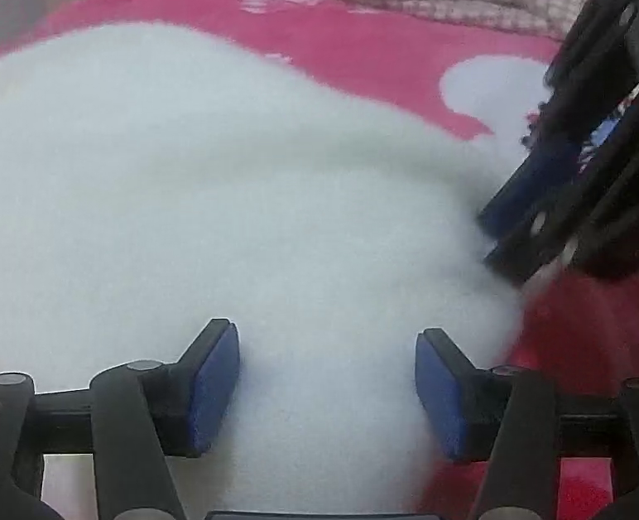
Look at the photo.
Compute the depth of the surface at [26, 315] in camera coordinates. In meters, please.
I'd estimate 0.158 m.
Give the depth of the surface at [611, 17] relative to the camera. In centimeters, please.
18.1 cm from the camera.
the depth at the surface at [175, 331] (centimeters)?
Close to 15.7 cm.
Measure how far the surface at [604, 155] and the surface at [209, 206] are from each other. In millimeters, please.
117 mm or so.
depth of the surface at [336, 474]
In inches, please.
Maybe 5.0 in.
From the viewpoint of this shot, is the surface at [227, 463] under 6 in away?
Yes.
